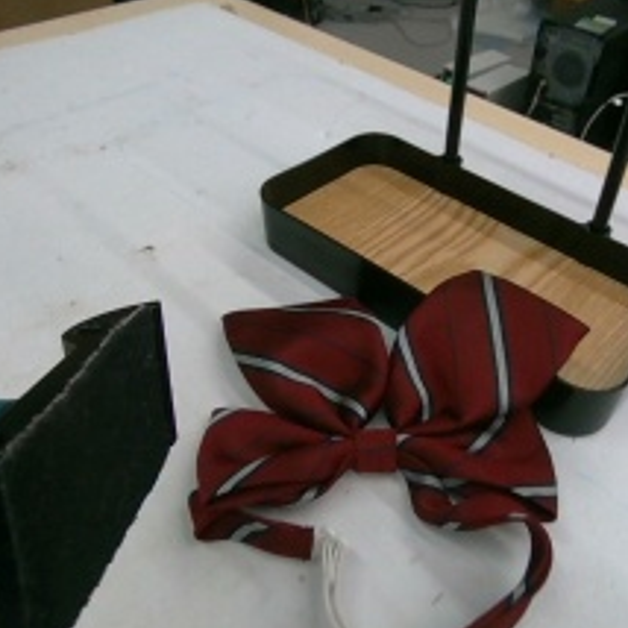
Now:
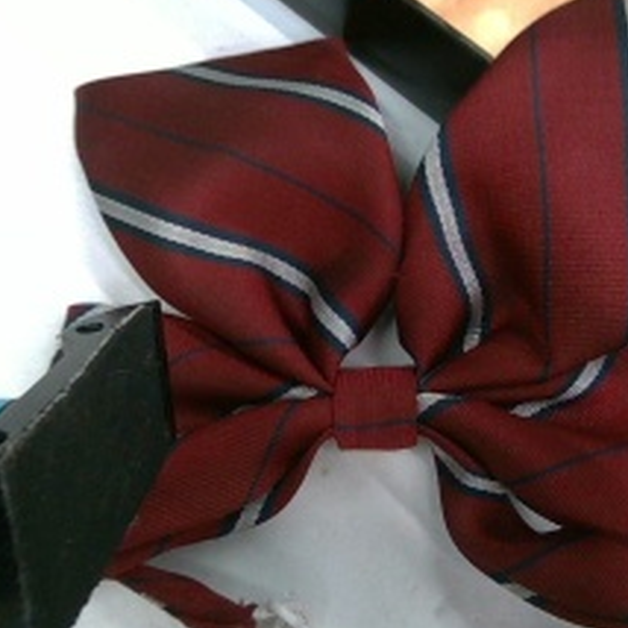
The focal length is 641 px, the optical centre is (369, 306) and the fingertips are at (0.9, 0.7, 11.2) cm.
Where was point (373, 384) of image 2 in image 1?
[374, 435]
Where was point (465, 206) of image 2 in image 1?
[418, 355]
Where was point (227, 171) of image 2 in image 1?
[302, 343]
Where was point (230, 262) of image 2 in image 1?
[302, 384]
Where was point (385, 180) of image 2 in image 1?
[380, 346]
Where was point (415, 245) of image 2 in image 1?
[395, 375]
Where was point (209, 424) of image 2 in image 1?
[287, 453]
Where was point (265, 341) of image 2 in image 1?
[320, 416]
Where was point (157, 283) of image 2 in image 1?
[263, 394]
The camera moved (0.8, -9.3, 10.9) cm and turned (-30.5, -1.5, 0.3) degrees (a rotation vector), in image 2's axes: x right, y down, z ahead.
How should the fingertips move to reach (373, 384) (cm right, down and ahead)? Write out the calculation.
In image 1: (374, 435)
Lens distortion: small
With the camera's turn undone = (374, 435) rotated by (30.5, 1.5, -0.3) degrees = (391, 84)
Shift in y = 84 − 384 = -300 px
Pixels from centre = 84 − 306 = -222 px
Depth = (focal length × move down − pixels from centre × move ahead) ÷ shift = (641 × (-9.3) − (-222) × 10.9) ÷ (-300) = (-5961.3 − (-2419.8)) ÷ (-300) = -3541.5 ÷ (-300) = 11.8 cm
Right of the camera = (x − centre x) × depth ÷ focal length = (373 − 369) × 11.8 ÷ 641 = 0.1 cm
Down from the camera = (y − centre y) × depth ÷ focal length = (384 − 306) × 11.8 ÷ 641 = 1.4 cm
From the fingertips = (right, down, depth) − fingertips = (0.1, 1.4, 11.8) − (0.9, 0.7, 11.2) = (-0.8, 0.7, 0.6) cm
If I closed now, would that point be between the fingertips? yes
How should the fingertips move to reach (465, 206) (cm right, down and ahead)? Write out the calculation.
In image 1: (418, 355)
Lens distortion: small
With the camera's turn undone = (418, 355) rotated by (30.5, 1.5, -0.3) degrees = (441, -9)
Shift in y = -9 − 206 = -215 px
Pixels from centre = -9 − 306 = -315 px
Depth = (focal length × move down − pixels from centre × move ahead) ÷ shift = (641 × (-9.3) − (-315) × 10.9) ÷ (-215) = (-5961.3 − (-3433.5)) ÷ (-215) = -2527.8 ÷ (-215) = 11.8 cm
Right of the camera = (x − centre x) × depth ÷ focal length = (465 − 369) × 11.8 ÷ 641 = 1.8 cm
Down from the camera = (y − centre y) × depth ÷ focal length = (206 − 306) × 11.8 ÷ 641 = -1.8 cm
From the fingertips = (right, down, depth) − fingertips = (1.8, -1.8, 11.8) − (0.9, 0.7, 11.2) = (0.9, -2.5, 0.6) cm
If I closed now, would that point be between the fingertips? no
